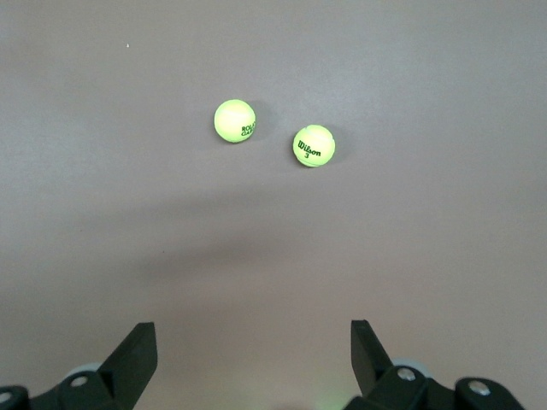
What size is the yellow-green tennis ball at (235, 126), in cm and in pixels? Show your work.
Physical size ≈ 6.7 cm
Edges: (235, 99), (235, 142)
Size in pixels = 142 − 99 = 43 px
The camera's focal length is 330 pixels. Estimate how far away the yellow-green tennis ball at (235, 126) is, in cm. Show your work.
Distance from the camera = focal length × physical size / size in pixels = 330 × 6.7 / 43 = 51.4 cm
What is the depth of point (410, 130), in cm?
57.9
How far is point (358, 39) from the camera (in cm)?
54.9
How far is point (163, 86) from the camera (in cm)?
56.2
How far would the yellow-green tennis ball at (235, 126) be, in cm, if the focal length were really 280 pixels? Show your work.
Distance from the camera = focal length × physical size / size in pixels = 280 × 6.7 / 43 = 43.6 cm
